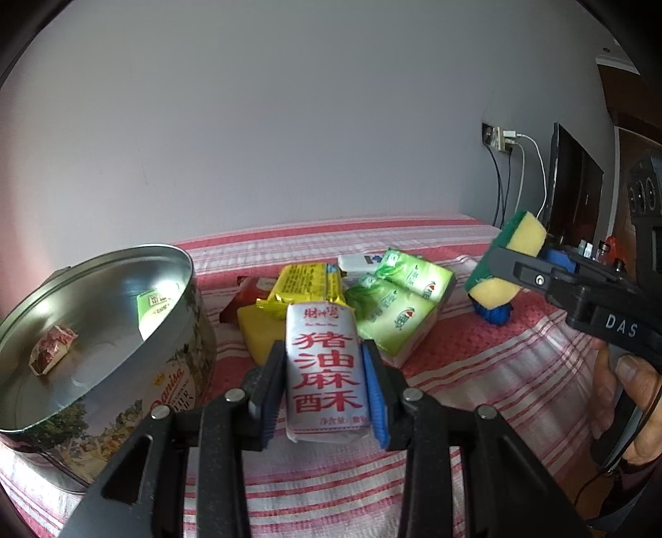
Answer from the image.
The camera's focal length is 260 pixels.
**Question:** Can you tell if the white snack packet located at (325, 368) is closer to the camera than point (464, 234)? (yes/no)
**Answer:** Yes.

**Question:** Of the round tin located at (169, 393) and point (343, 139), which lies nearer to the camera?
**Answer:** The round tin located at (169, 393).

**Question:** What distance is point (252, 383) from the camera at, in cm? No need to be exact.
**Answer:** ~9 centimeters.

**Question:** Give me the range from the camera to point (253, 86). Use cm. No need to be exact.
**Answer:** ~38 centimeters.

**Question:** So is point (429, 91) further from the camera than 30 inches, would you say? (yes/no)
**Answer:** No.

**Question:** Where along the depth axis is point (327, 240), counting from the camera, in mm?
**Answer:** ~426 millimeters.

